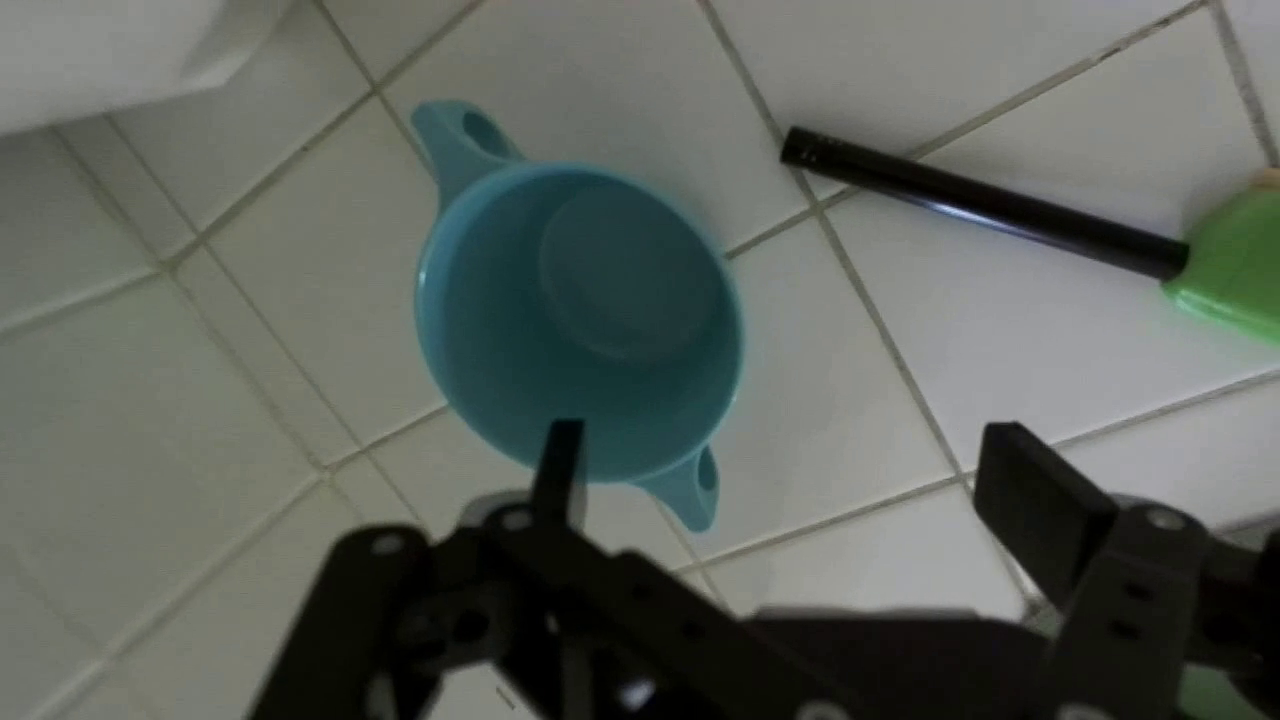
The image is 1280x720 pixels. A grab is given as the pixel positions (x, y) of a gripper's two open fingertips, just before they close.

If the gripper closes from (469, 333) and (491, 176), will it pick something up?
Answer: No

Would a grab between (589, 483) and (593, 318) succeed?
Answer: Yes

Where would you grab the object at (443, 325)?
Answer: [[647, 274], [823, 265]]

